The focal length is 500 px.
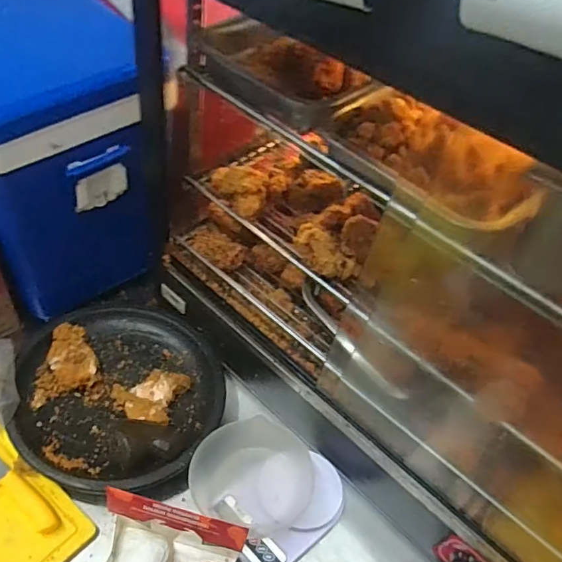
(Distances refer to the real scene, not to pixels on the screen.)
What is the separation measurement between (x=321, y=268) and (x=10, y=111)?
450 mm

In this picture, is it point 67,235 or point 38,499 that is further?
point 67,235

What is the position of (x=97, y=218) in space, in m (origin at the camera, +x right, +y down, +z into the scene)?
(-0.297, -0.095, 0.799)

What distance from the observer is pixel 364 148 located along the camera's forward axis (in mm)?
549

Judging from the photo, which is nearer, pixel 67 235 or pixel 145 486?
pixel 145 486

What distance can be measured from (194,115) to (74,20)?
36.1cm

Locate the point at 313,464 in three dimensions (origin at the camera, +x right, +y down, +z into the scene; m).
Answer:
(0.045, 0.264, 0.693)

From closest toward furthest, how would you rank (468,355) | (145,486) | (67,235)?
1. (468,355)
2. (145,486)
3. (67,235)

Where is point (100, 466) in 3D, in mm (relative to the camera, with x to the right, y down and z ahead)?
(-264, 270, 660)

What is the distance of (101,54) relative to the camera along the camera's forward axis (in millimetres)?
897

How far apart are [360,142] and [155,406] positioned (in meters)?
0.456

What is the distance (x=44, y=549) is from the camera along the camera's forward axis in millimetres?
575

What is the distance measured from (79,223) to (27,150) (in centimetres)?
12.9

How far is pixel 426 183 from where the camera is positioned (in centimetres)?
54.7

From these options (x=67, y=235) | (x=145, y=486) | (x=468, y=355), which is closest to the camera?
(x=468, y=355)

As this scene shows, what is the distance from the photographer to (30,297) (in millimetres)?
815

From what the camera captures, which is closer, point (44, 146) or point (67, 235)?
point (44, 146)

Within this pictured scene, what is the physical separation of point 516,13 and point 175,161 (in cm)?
53.6

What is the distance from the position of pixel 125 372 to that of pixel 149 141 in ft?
1.167

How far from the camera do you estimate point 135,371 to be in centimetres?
80.6

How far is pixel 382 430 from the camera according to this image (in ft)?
2.236

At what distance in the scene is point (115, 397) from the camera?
2.482ft

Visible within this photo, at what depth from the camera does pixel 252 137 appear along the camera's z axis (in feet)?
2.900
